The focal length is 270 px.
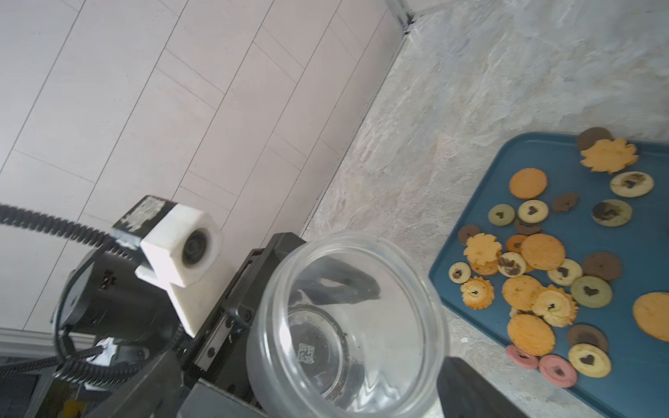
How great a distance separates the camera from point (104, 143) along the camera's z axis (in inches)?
18.64

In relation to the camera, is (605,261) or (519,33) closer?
(605,261)

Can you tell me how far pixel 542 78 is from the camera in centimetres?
46.4

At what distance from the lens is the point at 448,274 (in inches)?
17.41

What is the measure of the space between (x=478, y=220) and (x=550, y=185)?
95 millimetres

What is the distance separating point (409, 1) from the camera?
0.72m

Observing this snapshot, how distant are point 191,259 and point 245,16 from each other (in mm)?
583

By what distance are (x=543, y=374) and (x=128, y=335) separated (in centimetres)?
41.7

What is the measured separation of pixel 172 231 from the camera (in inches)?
5.27

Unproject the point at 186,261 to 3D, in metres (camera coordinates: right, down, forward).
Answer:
(-0.080, 0.026, 0.138)

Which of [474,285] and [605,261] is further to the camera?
[474,285]

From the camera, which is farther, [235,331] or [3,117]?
[3,117]

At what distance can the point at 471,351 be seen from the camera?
390mm

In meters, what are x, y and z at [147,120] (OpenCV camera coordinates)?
(-0.371, -0.164, 0.503)

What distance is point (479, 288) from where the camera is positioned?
0.40 m

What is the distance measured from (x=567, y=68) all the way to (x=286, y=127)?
0.52 m

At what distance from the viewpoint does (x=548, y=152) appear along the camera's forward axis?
16.42 inches
